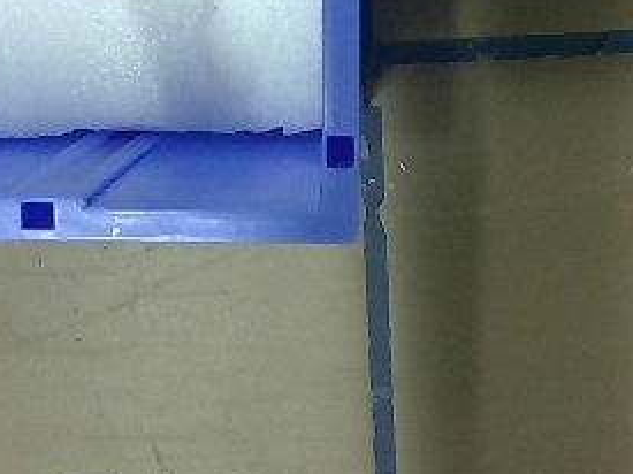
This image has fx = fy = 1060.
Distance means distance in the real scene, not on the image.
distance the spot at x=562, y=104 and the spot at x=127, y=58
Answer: 18.9 centimetres
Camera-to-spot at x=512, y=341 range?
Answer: 49.0 centimetres
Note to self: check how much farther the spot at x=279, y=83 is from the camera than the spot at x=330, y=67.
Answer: 9.5 centimetres
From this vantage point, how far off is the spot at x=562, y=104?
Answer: 46.1 centimetres
